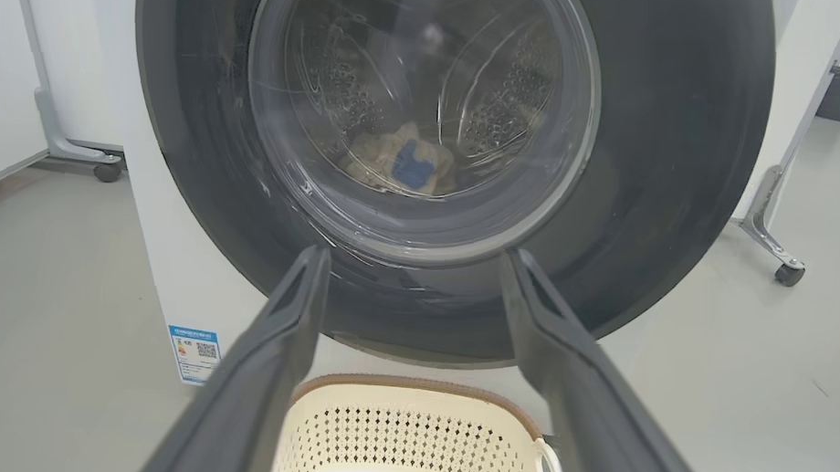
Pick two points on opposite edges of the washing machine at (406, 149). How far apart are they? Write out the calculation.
Actual size: about 54.6 cm
Opposite edges: (126, 149), (758, 149)
Size in pixels = 758 - 126 = 632 px
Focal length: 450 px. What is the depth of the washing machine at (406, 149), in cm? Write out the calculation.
Depth = focal length * actual size / size in pixels = 450 * 54.6 / 632 = 38.9 cm
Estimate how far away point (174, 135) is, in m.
0.400
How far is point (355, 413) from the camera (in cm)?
54.4
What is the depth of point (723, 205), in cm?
29.9
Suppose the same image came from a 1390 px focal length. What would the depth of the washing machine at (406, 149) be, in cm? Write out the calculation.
Depth = focal length * actual size / size in pixels = 1390 * 54.6 / 632 = 120.1 cm
